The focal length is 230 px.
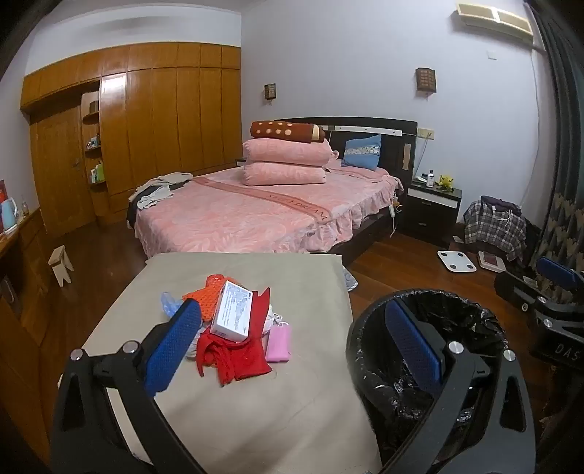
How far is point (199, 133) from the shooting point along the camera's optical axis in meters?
2.93

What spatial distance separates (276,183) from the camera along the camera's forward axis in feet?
5.09

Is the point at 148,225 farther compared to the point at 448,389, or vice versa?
the point at 148,225

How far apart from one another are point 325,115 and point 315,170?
1.28 m

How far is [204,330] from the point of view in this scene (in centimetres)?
33.2

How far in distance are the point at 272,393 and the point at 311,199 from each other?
3.620 feet

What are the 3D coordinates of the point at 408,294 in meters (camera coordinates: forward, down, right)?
(0.446, 0.123, 0.256)

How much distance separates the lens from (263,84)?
9.158 ft

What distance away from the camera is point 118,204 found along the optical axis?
233.6cm

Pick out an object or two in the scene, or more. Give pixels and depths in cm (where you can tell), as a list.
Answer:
- white floor scale (456,261): 140.0 cm
- small wooden stool (62,264)
- black liner (380,364)
- beige-covered table (292,364): 33.0 cm
- wooden wardrobe (146,128): 228.5 cm
- white printed box (234,313): 34.5 cm

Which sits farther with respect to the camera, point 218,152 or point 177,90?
point 218,152

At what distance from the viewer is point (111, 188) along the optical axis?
2.19 meters

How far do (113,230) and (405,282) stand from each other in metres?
3.18

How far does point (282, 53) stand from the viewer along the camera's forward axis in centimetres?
234.9

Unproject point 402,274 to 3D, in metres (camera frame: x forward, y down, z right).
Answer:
(1.349, 0.227, 0.716)

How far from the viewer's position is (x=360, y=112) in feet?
6.73

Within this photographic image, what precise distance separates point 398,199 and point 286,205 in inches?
45.25

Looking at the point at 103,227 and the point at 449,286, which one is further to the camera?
the point at 103,227
